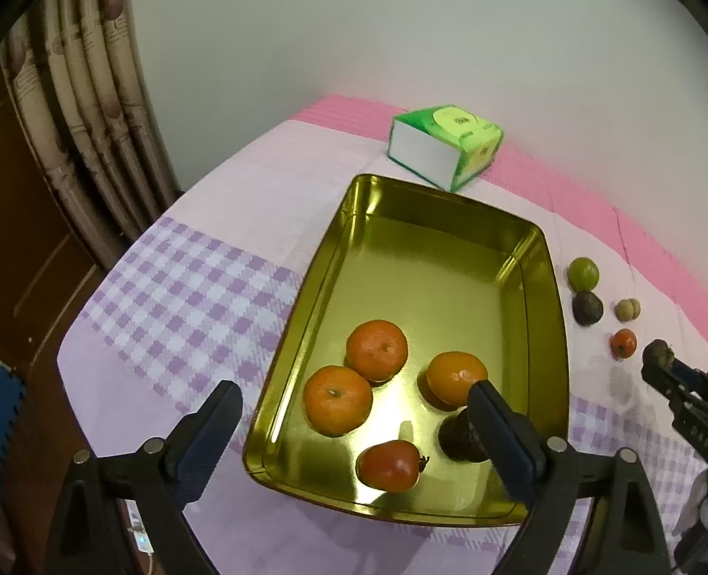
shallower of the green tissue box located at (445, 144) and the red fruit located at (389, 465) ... The red fruit.
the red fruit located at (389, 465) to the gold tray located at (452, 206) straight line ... 8.1in.
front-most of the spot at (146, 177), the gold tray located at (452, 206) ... The gold tray located at (452, 206).
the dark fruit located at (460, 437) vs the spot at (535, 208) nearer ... The dark fruit located at (460, 437).
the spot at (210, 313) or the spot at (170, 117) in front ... The spot at (210, 313).
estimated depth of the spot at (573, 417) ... 6.8in.
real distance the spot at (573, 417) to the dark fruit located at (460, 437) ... 4.7in.
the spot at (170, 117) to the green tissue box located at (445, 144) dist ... 34.0in.
